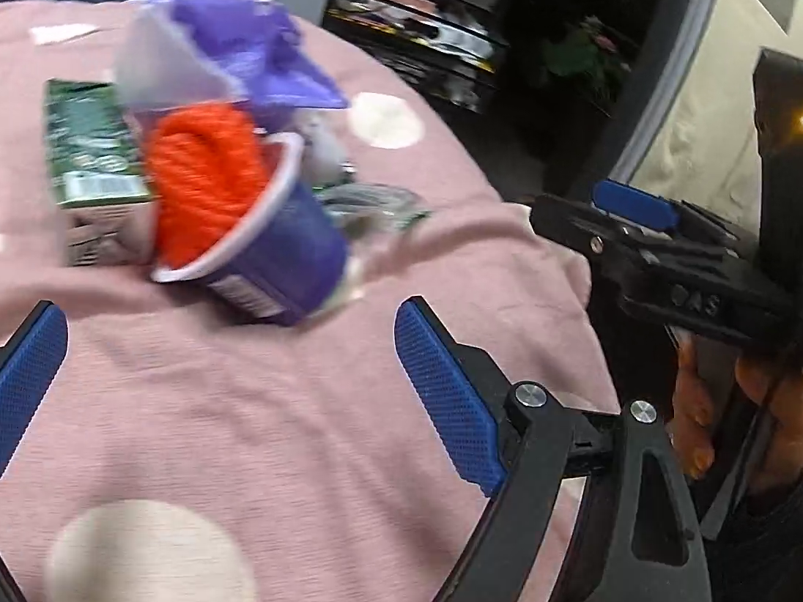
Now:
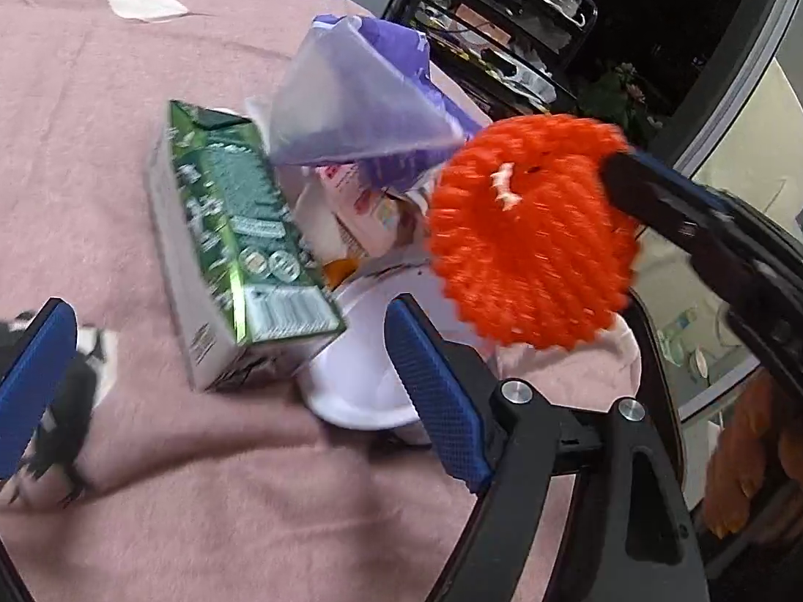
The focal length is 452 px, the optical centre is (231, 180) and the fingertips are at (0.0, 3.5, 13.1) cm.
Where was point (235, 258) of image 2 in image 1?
[67, 158]
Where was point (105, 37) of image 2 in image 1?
[27, 60]
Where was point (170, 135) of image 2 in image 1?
[45, 102]
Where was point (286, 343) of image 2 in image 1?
[102, 209]
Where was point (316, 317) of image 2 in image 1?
[126, 190]
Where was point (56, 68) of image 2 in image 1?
out of view
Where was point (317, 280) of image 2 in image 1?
[140, 172]
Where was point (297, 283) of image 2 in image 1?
[119, 172]
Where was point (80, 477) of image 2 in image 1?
out of view
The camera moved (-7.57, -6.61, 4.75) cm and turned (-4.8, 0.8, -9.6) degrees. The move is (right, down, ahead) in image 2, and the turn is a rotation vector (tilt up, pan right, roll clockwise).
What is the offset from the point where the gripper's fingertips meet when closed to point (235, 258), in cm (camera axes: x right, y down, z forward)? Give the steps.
Match in image 1: (67, 158)
Lens distortion: small
Without the rotation = (67, 158) rotated by (4.8, -0.8, 9.6) degrees = (67, 92)
Shift in x = 67 - 235 = -168 px
Pixels from centre = 67 - 231 = -164 px
Depth = (focal length × move right - pixels from centre × move ahead) / shift = (452 × (-7.57) - (-164) × 4.75) / (-168) = (-3421.64 - (-779)) / (-168) = -2642.64 / (-168) = 15.7 cm
Right of the camera = (x - centre x) × depth / focal length = (235 - 231) × 15.7 / 452 = 0.1 cm
Down from the camera = (y - centre y) × depth / focal length = (258 - 180) × 15.7 / 452 = 2.7 cm
Offset = (right, down, depth) - fingertips = (0.1, 2.7, 15.7) - (0.0, 3.5, 13.1) = (0.1, -0.8, 2.6) cm
Between the fingers? no
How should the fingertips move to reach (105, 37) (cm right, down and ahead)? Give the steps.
Match in image 1: (27, 60)
Lens distortion: too large to triangulate
Depth by eye ≈ 30.7 cm
Right of the camera ≈ -9.2 cm
Down from the camera ≈ -10.4 cm
Offset = (right, down, depth) - fingertips = (-9.2, -10.4, 30.7) - (0.0, 3.5, 13.1) = (-9.2, -13.9, 17.6) cm
Between the fingers? no
